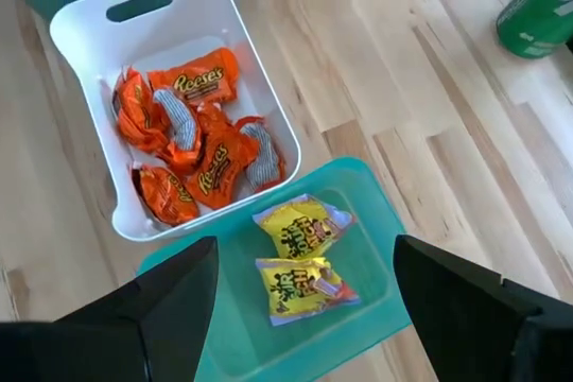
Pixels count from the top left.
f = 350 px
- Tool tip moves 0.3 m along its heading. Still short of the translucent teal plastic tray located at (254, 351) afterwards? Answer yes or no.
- No.
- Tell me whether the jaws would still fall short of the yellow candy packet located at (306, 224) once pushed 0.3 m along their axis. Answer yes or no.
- No.
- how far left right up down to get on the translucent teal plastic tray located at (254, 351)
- 0.032 m left, 0.173 m down.
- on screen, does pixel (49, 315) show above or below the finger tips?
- Below.
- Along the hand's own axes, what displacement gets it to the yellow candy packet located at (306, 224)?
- 0.011 m right, 0.066 m down, 0.153 m forward.
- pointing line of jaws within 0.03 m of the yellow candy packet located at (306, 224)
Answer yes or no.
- No.
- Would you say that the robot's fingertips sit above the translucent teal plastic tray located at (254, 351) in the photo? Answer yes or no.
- Yes.
